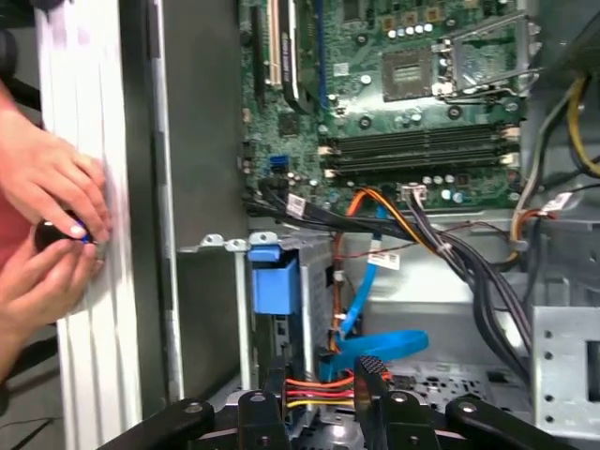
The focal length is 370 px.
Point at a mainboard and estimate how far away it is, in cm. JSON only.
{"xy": [354, 103], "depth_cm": 33.8}
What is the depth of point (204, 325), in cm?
28.7
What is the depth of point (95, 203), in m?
0.430
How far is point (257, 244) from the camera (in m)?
0.217
